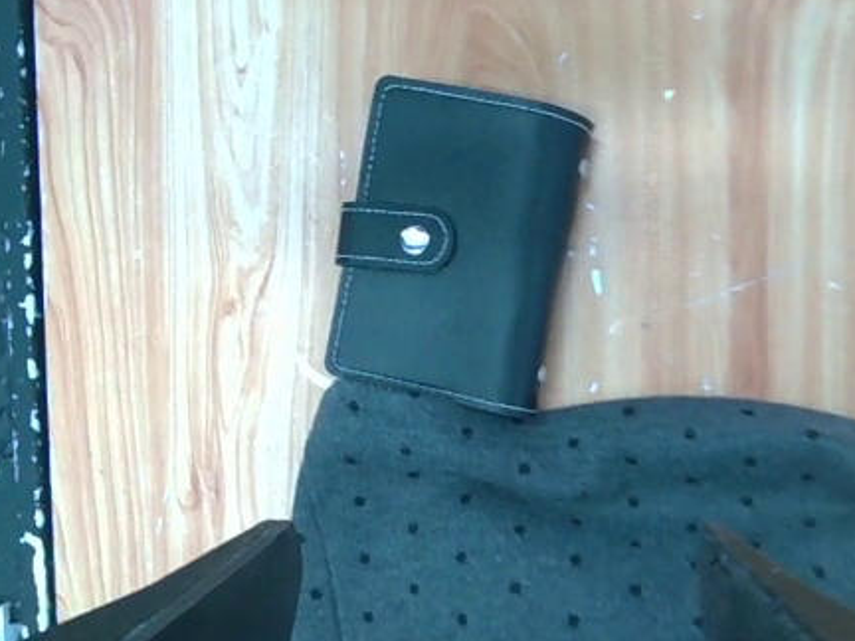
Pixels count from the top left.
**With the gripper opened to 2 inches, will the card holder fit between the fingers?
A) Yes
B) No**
B)

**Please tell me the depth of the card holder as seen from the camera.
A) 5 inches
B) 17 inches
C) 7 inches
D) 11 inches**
D)

